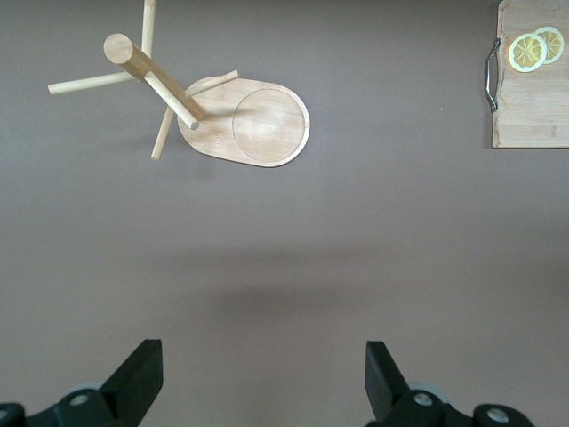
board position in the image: (533,111)
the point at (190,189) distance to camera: 23.0in
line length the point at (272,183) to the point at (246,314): 9.3in
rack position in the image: (253,124)
